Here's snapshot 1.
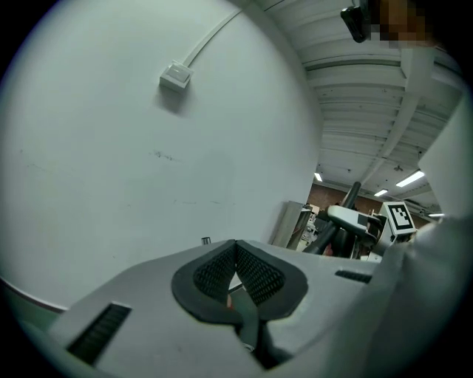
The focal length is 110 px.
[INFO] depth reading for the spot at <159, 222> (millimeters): 363
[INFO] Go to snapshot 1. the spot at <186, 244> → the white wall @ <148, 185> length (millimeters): 310
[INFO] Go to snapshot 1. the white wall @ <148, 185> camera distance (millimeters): 316
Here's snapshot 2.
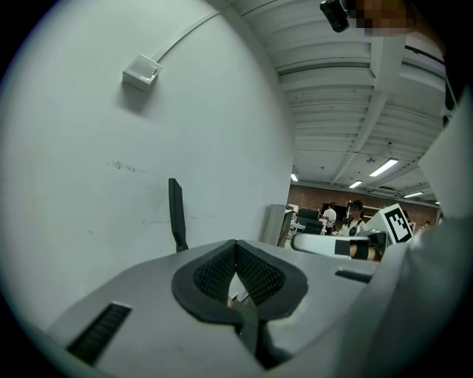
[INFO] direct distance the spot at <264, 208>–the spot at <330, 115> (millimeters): 2002
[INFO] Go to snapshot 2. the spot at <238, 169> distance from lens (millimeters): 617
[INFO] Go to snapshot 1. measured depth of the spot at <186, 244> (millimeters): 461
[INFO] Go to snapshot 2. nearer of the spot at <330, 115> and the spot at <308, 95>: spot at <308, 95>
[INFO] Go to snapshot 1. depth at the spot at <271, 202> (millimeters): 864
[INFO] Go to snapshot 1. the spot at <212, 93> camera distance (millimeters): 362
